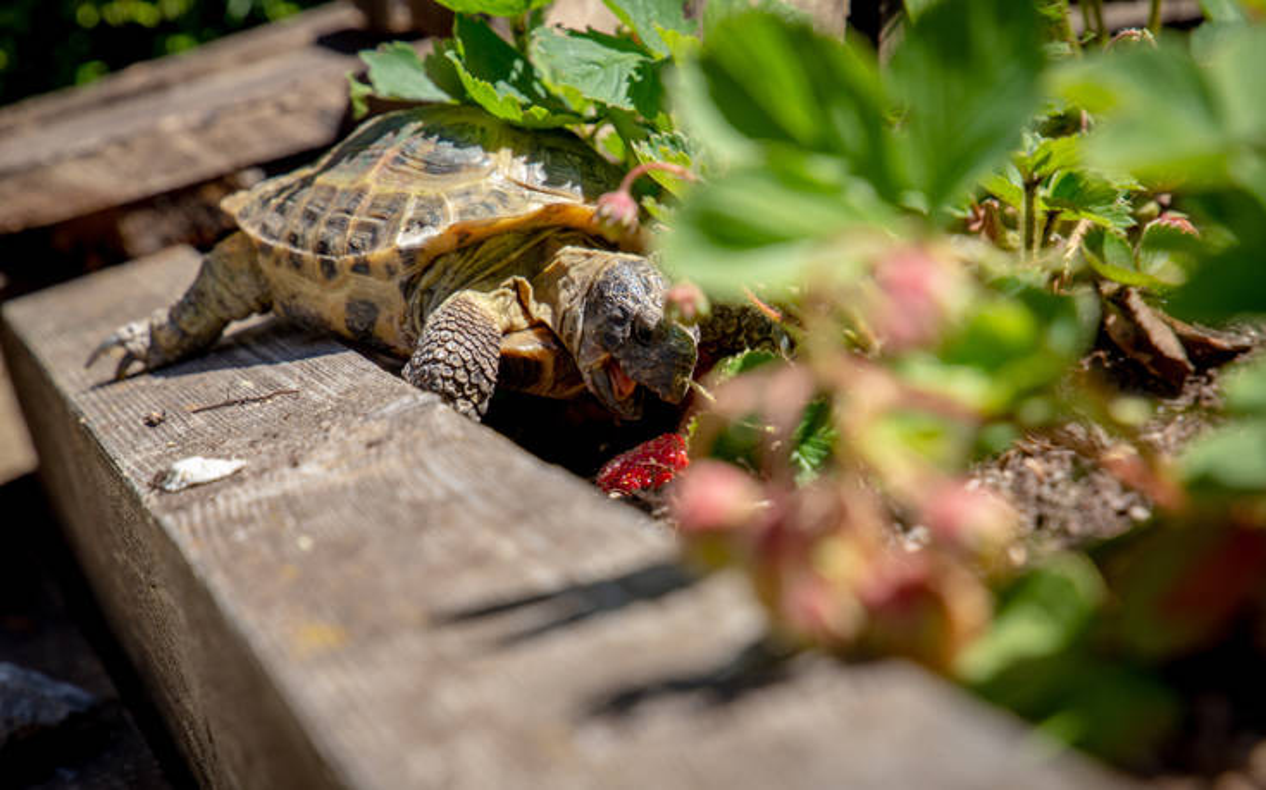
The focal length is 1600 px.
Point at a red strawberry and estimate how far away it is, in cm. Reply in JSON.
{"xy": [645, 465], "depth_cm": 53.2}
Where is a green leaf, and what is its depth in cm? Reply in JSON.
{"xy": [769, 228], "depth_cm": 33.6}
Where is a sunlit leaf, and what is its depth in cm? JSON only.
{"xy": [794, 95], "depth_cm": 34.9}
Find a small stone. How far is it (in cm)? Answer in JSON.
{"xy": [197, 472], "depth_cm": 47.8}
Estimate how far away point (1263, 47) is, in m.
0.33
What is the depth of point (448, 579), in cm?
38.2
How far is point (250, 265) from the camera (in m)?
0.69
